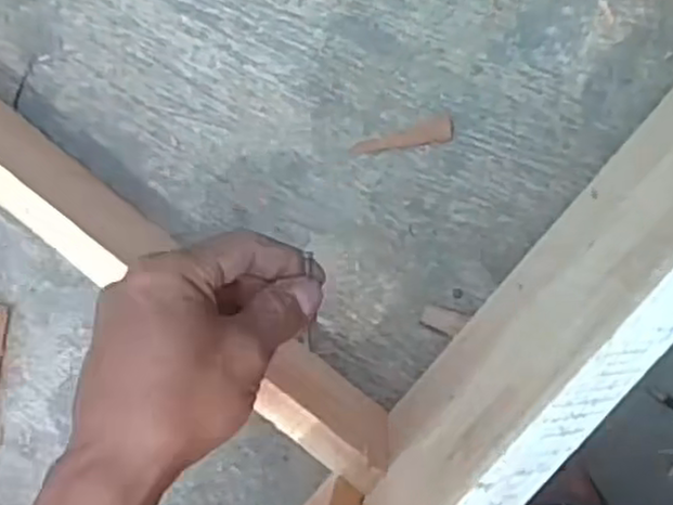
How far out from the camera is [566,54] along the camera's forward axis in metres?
0.53

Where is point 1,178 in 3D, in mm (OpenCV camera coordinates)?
(-177, -38, 435)

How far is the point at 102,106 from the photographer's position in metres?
0.55

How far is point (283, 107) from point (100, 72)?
12.5 centimetres

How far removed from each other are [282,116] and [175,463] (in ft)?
1.01

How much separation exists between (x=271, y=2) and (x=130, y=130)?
0.13 meters

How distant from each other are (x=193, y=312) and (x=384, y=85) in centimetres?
28.1

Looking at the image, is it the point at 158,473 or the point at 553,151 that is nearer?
the point at 158,473

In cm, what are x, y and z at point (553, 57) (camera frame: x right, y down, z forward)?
(15.3, -13.4, 52.9)

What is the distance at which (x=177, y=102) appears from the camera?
54.7cm

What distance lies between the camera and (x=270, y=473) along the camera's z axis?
0.56m

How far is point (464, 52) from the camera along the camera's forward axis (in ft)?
1.75

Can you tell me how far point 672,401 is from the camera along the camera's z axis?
54.3cm

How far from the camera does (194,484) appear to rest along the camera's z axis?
562 millimetres

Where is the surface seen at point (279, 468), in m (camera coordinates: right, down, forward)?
(-0.040, 0.160, 0.556)

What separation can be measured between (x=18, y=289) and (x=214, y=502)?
20.4cm

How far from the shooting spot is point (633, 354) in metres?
0.27

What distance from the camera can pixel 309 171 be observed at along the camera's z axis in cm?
54.8

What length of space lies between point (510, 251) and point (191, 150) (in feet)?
0.78
